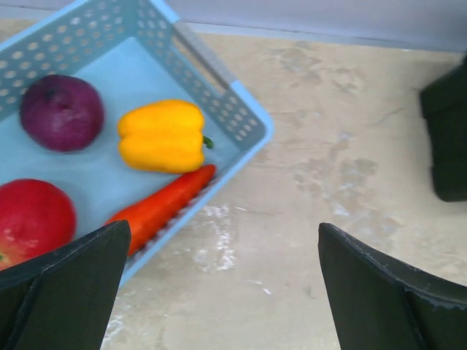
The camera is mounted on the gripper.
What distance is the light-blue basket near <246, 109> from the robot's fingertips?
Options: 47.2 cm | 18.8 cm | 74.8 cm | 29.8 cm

18.8 cm

